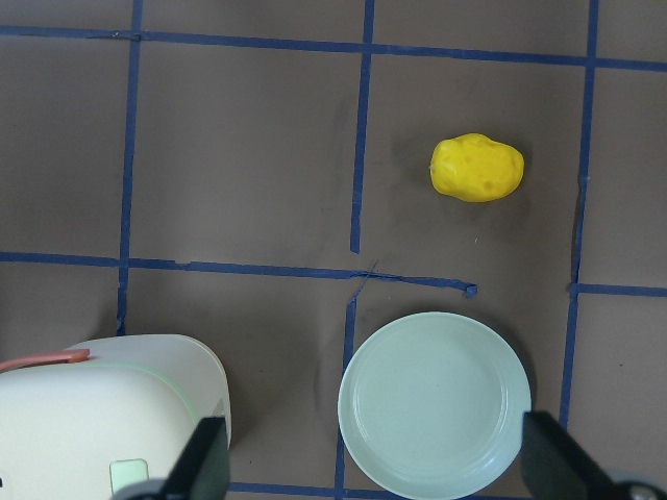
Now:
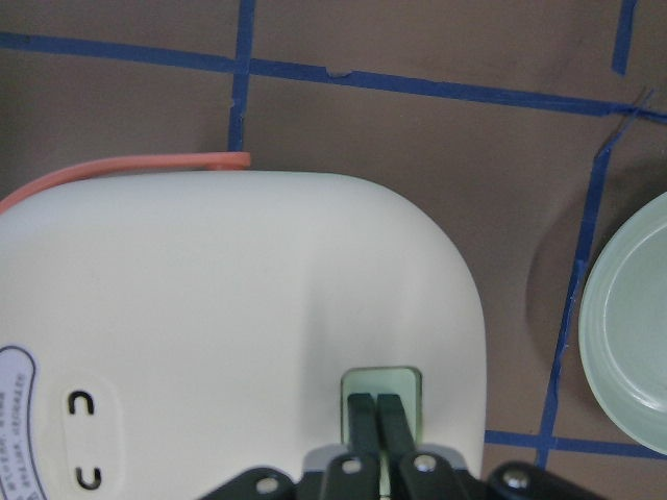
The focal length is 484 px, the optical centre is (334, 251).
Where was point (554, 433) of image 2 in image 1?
[345, 486]
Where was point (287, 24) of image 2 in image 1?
[149, 237]
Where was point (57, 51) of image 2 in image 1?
[13, 260]
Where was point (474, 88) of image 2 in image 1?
[267, 267]
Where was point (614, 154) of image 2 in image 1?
[359, 301]
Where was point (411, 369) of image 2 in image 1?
[142, 460]
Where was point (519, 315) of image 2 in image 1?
[311, 406]
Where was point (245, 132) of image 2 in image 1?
[127, 303]
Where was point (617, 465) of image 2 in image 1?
out of view
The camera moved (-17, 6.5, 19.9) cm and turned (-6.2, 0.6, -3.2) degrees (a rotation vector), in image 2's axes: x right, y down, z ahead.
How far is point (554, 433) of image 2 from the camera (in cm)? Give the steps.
In image 1: (345, 486)
Lens distortion: small
Without the rotation = (345, 486) rotated by (6.2, -0.6, 3.2) degrees = (328, 424)
Parallax in x = 328 - 554 = -226 px
Pixels from centre = 328 - 334 = -6 px
Depth = (focal length · move right - pixels from centre · move ahead) / parallax = (484 · (-17) - (-6) · 19.9) / (-226) = (-8228 - (-119.4)) / (-226) = -8108.6 / (-226) = 35.9 cm
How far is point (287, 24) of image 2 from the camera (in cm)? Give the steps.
In image 1: (149, 237)
Lens distortion: small
Without the rotation = (149, 237) rotated by (6.2, -0.6, 3.2) degrees = (144, 173)
Parallax in y = 173 - 24 = 149 px
Pixels from centre = 173 - 251 = -78 px
Depth = (focal length · move down - pixels from centre · move ahead) / parallax = (484 · 6.5 - (-78) · 19.9) / 149 = (3146 - (-1552.2)) / 149 = 4698.2 / 149 = 31.5 cm
